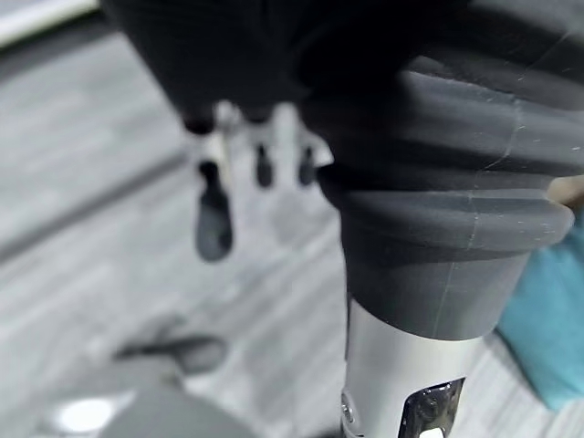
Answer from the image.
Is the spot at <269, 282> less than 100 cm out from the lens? Yes
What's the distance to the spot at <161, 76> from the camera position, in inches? 3.7
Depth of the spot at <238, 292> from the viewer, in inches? 22.0
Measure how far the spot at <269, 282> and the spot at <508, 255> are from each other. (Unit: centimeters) 50.6
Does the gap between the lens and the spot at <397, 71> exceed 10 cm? No
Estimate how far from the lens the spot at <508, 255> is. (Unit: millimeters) 98
